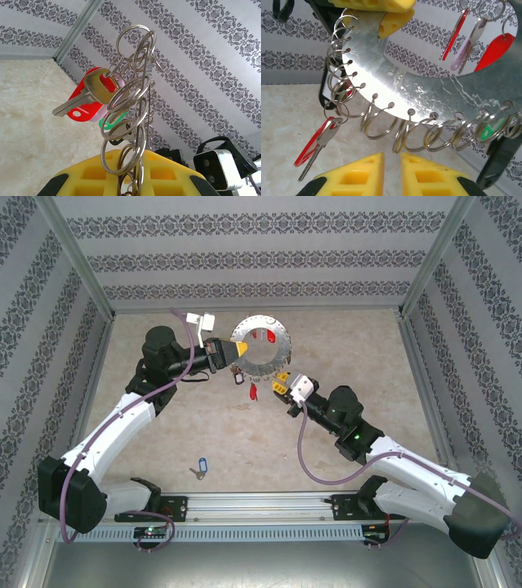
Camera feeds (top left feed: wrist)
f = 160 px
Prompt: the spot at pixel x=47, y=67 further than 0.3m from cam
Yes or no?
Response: Yes.

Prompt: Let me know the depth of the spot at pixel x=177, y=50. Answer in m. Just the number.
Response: 0.666

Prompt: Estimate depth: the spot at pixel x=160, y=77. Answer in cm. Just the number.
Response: 71.4

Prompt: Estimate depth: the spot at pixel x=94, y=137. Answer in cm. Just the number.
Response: 61.2

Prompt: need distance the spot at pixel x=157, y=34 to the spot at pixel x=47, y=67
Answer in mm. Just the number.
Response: 502

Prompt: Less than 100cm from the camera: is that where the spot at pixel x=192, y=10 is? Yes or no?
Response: Yes.

